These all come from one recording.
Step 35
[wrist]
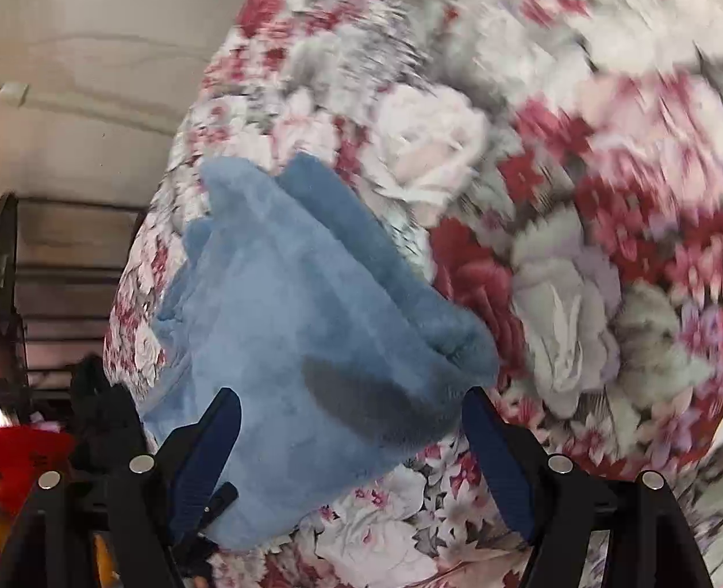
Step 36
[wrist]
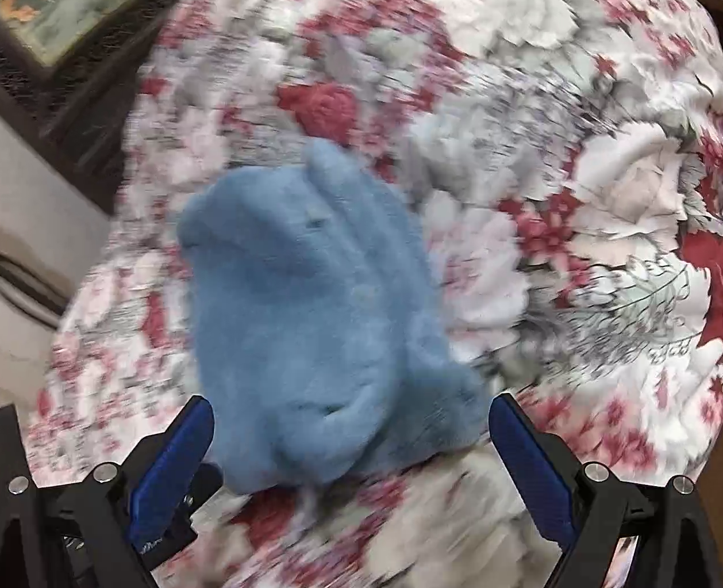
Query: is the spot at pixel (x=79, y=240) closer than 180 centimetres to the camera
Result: yep
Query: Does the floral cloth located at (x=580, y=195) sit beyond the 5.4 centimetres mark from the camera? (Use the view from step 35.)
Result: yep
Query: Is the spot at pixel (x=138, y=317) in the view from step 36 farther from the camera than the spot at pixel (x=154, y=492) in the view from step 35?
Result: yep
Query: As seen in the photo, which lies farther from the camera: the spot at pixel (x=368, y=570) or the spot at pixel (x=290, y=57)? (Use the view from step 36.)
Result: the spot at pixel (x=290, y=57)
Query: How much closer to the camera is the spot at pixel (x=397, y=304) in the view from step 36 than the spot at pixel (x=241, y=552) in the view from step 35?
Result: 13.3 centimetres
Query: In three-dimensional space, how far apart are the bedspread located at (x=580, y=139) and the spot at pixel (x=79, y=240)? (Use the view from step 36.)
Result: 108.9 centimetres
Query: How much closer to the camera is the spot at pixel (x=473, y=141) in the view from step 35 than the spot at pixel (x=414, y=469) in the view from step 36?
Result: 3.0 centimetres
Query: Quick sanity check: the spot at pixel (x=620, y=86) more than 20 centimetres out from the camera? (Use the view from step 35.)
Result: nope
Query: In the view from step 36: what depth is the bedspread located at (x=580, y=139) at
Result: 13.3 centimetres
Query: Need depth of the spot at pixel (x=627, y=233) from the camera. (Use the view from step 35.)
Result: 9.7 centimetres
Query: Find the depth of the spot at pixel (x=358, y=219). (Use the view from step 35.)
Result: 18.1 centimetres
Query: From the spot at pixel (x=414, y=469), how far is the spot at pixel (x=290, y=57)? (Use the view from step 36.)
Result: 30.1 centimetres
